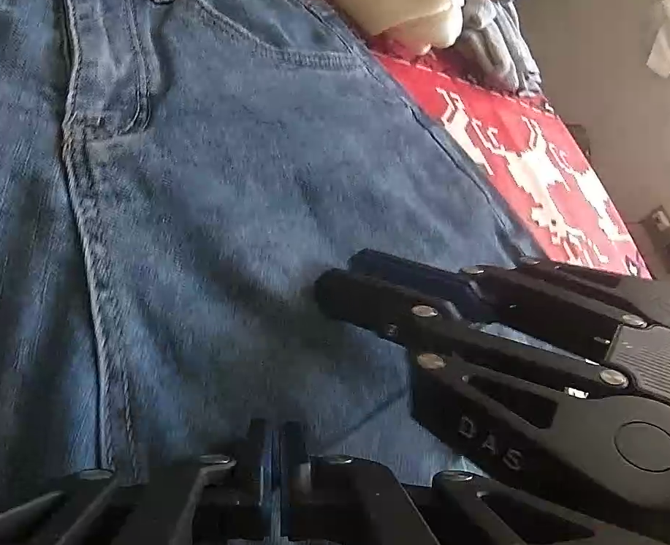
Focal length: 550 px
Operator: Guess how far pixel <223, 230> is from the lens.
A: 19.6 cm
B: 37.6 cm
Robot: A
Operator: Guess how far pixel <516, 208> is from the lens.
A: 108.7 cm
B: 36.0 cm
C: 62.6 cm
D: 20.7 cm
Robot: B
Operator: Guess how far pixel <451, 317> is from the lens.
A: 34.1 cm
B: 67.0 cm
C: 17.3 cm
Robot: C
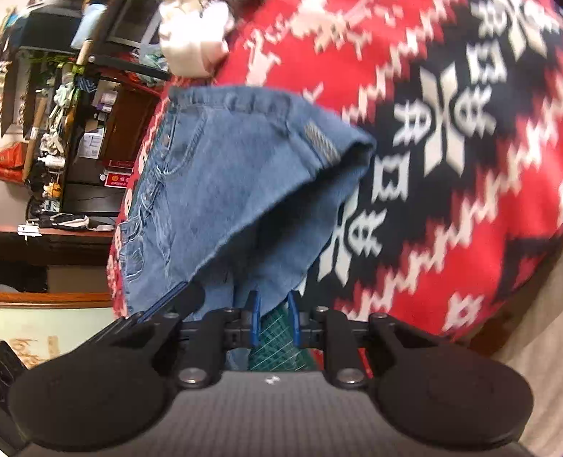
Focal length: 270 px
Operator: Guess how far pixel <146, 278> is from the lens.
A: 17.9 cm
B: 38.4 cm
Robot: B
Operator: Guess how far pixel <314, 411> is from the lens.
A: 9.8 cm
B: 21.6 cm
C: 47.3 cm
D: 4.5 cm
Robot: D
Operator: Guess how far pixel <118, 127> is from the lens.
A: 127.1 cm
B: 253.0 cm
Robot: A
